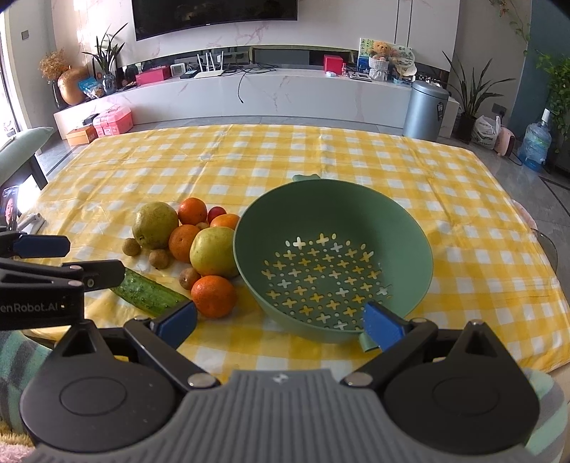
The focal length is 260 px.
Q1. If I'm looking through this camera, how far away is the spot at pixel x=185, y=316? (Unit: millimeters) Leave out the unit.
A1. 114

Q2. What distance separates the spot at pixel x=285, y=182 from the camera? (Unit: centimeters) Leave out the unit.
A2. 45.6

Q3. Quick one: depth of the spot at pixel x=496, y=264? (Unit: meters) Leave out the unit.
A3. 0.323

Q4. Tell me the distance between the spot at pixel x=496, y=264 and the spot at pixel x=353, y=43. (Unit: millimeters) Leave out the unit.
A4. 1842

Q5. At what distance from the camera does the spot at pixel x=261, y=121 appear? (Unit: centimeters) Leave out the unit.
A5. 163.5

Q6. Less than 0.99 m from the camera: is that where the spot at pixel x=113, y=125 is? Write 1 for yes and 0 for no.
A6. 0

